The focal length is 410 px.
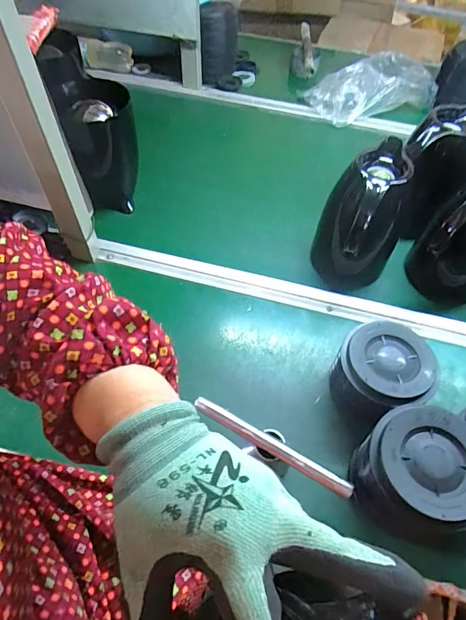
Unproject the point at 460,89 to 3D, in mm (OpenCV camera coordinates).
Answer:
(537, -520, 958)

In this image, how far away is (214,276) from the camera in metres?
0.683

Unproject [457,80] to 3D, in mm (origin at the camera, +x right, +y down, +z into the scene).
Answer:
(525, -540, 952)

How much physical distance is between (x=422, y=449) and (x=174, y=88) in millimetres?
957

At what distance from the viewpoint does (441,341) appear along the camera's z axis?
636 millimetres

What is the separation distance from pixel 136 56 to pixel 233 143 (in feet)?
1.469

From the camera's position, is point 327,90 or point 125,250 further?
point 327,90

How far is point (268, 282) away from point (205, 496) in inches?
19.54

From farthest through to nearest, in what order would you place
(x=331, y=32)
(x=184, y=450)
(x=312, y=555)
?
(x=331, y=32)
(x=184, y=450)
(x=312, y=555)

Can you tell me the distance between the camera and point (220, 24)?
102.1 cm

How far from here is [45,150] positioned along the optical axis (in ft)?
1.742

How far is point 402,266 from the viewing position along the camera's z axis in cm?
68.8

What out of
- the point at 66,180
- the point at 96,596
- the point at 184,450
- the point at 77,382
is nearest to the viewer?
the point at 184,450

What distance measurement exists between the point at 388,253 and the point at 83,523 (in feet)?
1.896

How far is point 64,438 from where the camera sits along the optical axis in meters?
0.266

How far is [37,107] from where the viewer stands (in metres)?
0.478

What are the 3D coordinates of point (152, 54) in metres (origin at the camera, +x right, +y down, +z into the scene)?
(-0.204, -0.649, 1.031)

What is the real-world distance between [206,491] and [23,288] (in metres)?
0.192

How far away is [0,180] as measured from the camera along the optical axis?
64.0 centimetres

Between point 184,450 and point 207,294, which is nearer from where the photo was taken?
point 184,450

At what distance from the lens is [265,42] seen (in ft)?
3.605

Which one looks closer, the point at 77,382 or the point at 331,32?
the point at 77,382

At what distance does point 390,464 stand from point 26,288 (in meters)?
0.373
